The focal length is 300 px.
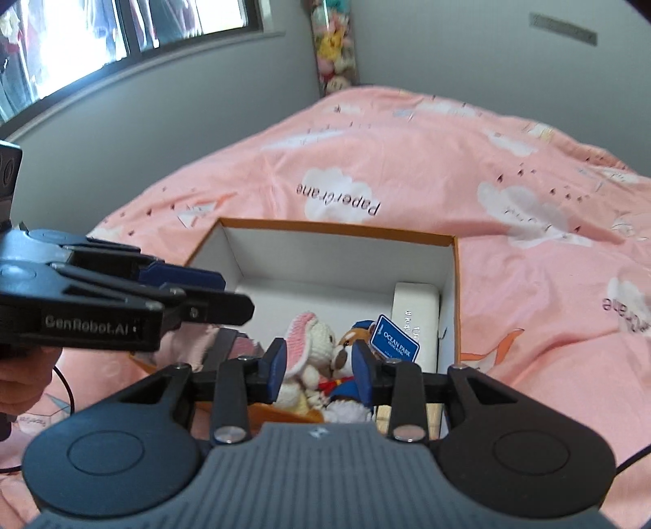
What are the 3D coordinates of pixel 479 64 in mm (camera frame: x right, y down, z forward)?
(940, -1237, 1300)

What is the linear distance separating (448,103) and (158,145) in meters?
1.306

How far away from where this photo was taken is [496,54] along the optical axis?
118.9 cm

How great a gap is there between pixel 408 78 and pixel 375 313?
6.253 ft

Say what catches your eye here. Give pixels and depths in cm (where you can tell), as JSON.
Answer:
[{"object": "blue Ocean Park tag", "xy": [397, 338], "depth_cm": 29.8}, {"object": "window", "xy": [123, 36]}, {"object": "flat white case", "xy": [414, 310], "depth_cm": 34.5}]

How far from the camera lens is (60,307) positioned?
0.255 ft

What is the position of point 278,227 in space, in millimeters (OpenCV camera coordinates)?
(-52, -57, 367)

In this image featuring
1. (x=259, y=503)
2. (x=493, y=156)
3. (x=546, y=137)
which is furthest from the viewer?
(x=546, y=137)

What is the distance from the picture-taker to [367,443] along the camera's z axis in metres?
0.051

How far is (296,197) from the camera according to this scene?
558 millimetres

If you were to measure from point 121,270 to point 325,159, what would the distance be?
47.1 centimetres

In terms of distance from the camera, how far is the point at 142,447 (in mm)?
45

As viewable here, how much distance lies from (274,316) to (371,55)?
2045 mm

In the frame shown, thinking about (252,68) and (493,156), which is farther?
(252,68)

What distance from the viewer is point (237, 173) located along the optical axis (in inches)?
24.17

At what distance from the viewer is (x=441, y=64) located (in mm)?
1447

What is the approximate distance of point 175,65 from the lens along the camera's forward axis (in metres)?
1.116

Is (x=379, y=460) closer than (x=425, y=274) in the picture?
Yes
